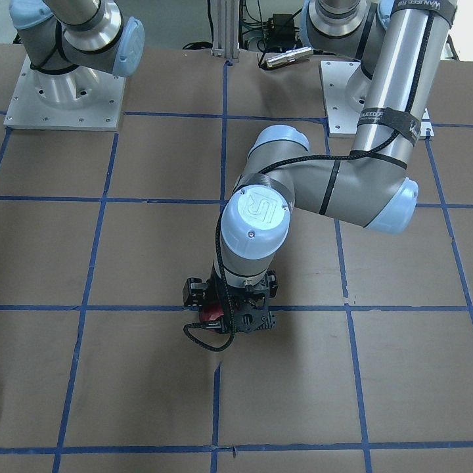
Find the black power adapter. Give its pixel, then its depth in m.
(281, 26), 2.223 m
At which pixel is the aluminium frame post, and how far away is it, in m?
(225, 12), 1.085 m
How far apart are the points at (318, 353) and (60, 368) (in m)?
0.45
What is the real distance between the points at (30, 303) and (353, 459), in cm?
62.6
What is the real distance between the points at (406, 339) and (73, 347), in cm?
59.5
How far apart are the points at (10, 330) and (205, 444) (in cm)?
40.1
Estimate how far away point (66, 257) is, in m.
0.89
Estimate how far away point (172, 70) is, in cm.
115.8
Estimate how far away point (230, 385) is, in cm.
78.3
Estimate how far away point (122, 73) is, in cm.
92.4
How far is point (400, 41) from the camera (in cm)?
56.0
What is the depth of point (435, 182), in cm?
102.8
